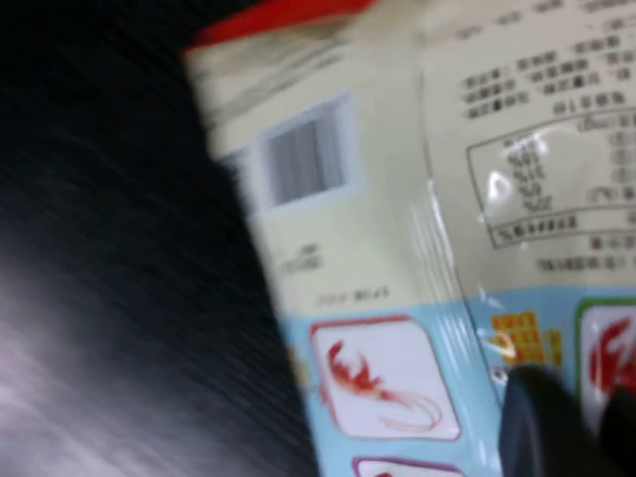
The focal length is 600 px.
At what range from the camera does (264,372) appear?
236 millimetres

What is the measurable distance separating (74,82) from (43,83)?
0.01 metres

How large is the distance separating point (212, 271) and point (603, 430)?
15.8cm

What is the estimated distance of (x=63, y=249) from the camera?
0.24m

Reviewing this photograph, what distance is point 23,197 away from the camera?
23.4 centimetres

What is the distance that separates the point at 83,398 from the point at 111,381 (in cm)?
1.3

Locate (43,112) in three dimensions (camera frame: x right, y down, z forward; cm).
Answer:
(-10.2, -5.2, 22.8)

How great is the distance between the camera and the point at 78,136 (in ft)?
0.75

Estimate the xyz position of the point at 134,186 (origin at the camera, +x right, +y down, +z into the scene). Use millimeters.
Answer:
(-69, -25, 229)

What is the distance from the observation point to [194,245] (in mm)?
230

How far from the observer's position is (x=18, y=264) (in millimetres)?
237

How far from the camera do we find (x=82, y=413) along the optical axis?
0.784 feet

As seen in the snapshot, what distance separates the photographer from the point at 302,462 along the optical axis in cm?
23.8

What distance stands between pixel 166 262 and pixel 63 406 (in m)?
0.07

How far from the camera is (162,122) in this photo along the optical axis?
22.5 cm

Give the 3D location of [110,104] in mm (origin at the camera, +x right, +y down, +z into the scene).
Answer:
(-76, -55, 226)

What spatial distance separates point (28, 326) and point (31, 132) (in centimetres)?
7.5

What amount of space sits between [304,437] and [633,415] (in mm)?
158
